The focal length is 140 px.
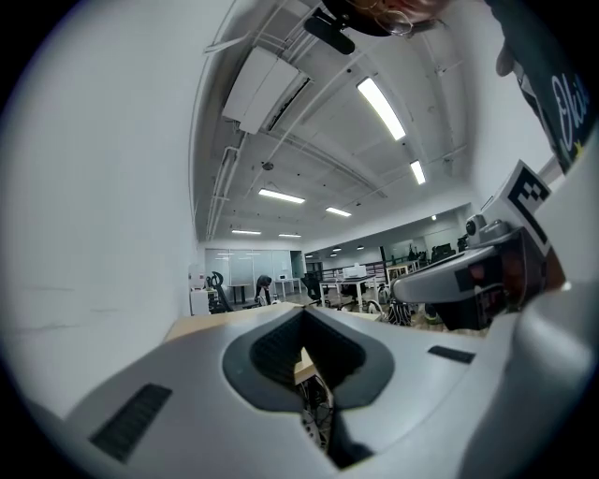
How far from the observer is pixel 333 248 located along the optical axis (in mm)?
5534

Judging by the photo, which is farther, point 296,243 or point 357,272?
point 296,243

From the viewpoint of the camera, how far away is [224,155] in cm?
170.8

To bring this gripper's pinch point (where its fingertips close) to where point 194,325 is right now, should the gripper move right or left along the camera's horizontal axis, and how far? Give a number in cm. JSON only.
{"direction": "left", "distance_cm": 71.1}

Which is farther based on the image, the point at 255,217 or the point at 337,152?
the point at 255,217

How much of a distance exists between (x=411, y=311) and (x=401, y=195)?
433.7cm

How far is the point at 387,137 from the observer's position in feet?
7.339

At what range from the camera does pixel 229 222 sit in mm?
5160

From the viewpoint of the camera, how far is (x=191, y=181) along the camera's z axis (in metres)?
1.387

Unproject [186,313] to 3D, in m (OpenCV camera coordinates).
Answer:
(-1.456, 0.945, 1.384)

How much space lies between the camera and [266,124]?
148.0 cm

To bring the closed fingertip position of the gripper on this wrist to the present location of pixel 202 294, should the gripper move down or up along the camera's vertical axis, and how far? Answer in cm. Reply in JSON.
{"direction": "down", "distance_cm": 84.7}

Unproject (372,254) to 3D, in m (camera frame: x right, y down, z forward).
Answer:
(2.961, 0.624, 5.494)

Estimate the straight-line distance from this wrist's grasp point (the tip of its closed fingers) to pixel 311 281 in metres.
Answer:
3.518

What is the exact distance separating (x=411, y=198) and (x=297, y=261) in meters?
4.924

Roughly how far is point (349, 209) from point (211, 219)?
5.057 metres

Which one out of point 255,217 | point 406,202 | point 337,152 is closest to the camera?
point 337,152

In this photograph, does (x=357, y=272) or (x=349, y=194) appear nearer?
(x=357, y=272)

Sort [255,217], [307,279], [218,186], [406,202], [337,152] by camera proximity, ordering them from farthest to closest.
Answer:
[255,217], [406,202], [307,279], [337,152], [218,186]

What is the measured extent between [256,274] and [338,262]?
3.246m

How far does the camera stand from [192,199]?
173.6 cm

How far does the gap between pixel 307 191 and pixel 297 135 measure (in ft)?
6.979

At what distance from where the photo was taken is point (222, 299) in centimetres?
128.1

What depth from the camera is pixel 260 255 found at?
5.346 metres

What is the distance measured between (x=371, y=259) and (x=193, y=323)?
599.4 centimetres

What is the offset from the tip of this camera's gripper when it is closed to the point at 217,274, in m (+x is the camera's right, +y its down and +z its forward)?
(-0.956, 0.341, 1.335)

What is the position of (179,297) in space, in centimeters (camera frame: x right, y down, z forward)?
(-121.6, 58.1, 109.1)
